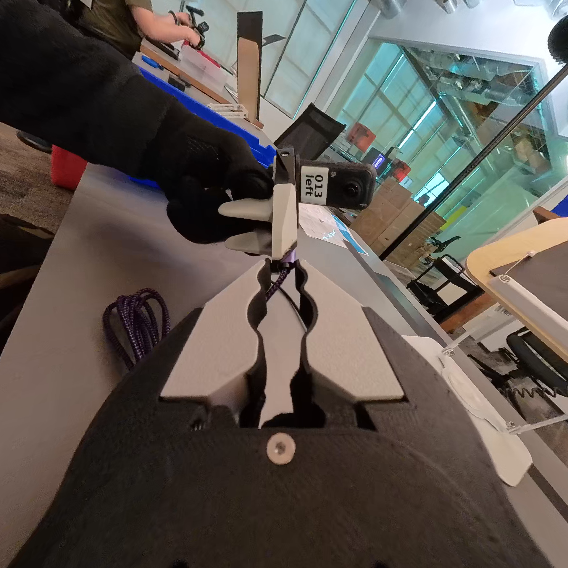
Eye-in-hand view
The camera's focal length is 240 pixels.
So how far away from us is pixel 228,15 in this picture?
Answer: 11.7 feet
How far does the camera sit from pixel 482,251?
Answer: 1.3 feet
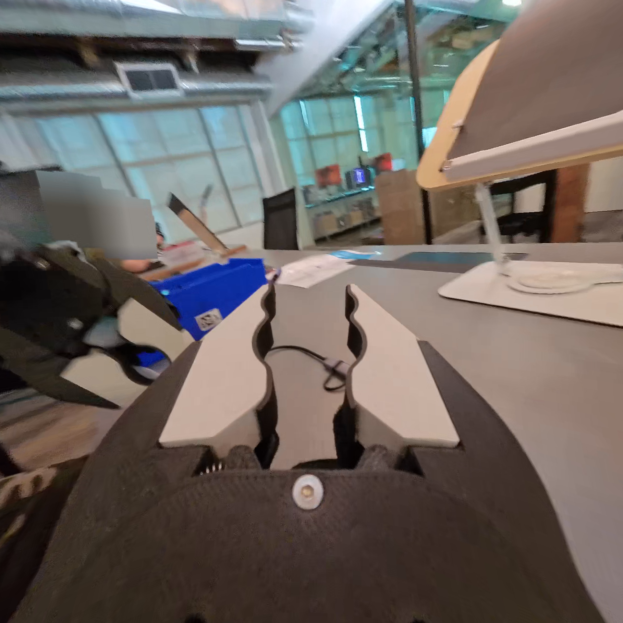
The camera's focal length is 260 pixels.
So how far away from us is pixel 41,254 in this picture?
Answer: 0.6 feet
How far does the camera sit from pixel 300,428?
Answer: 0.8 feet
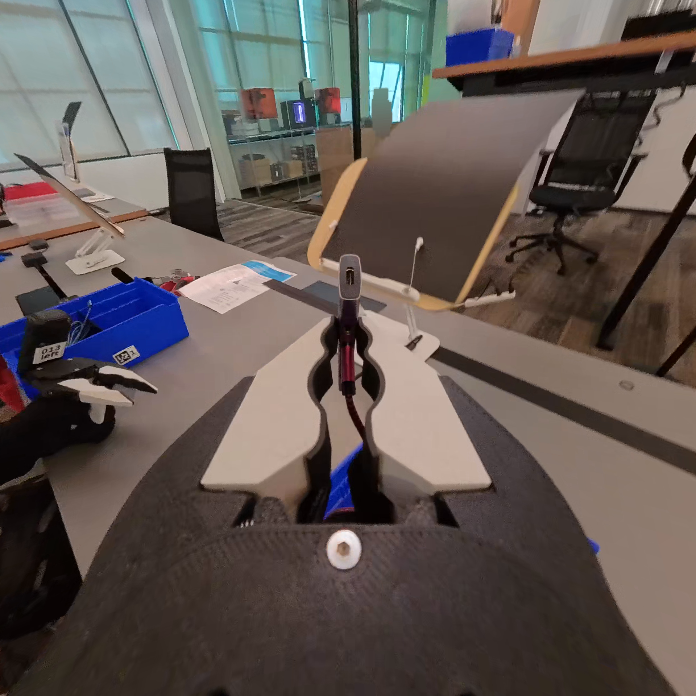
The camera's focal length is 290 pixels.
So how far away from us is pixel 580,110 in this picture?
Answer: 7.0 feet
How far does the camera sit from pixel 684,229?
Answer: 9.4 feet
